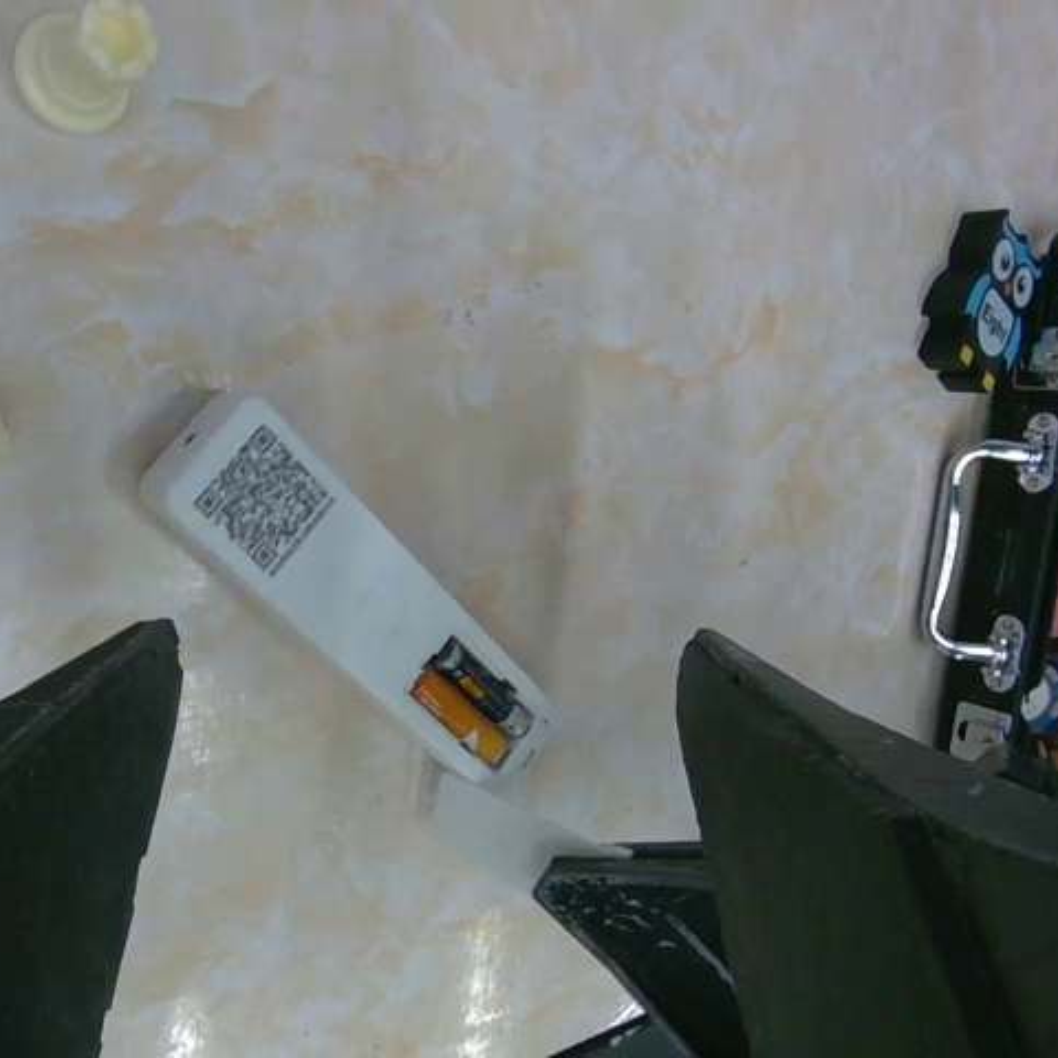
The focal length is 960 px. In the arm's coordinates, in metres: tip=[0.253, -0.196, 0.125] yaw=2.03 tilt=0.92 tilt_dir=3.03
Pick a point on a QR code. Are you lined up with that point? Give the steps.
QR code: at (263, 497)
Going straight down, the gripper lands at: (167, 556)
Error right in the image ~ 0.016 m
Error up in the image ~ 0.016 m
Image right, in the arm's axes = (cos(yaw), sin(yaw)) = (cos(2.03), sin(2.03)) = (-0.443, 0.896)
Image up, in the arm's axes = (-sin(yaw), cos(yaw)) = (-0.896, -0.443)
Move = error right * image right + error up * image up = 0.016 * (-0.443, 0.896) + 0.016 * (-0.896, -0.443) = (-0.021, 0.007) m
New position = tip + move = (0.253, -0.196) + (-0.021, 0.007) = (0.232, -0.189) m
Length of the move = sqrt((-0.021)**2 + 0.007**2) = 0.022 m
Lined up (within 0.02 m)? 0.022 >= 0.02, so no
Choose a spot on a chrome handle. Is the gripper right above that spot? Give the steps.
Chrome handle: at (1030, 452)
Going straight down, the gripper lands at: (167, 556)
Error right in the image ~ 0.390 m
Error up in the image ~ 0.016 m
Image right, in the arm's axes = (cos(yaw), sin(yaw)) = (cos(2.03), sin(2.03)) = (-0.443, 0.896)
Image up, in the arm's axes = (-sin(yaw), cos(yaw)) = (-0.896, -0.443)
Move = error right * image right + error up * image up = 0.390 * (-0.443, 0.896) + 0.016 * (-0.896, -0.443) = (-0.187, 0.342) m
New position = tip + move = (0.253, -0.196) + (-0.187, 0.342) = (0.066, 0.146) m
Length of the move = sqrt((-0.187)**2 + 0.342**2) = 0.390 m
Lined up (within 0.02 m)? 0.390 >= 0.02, so no
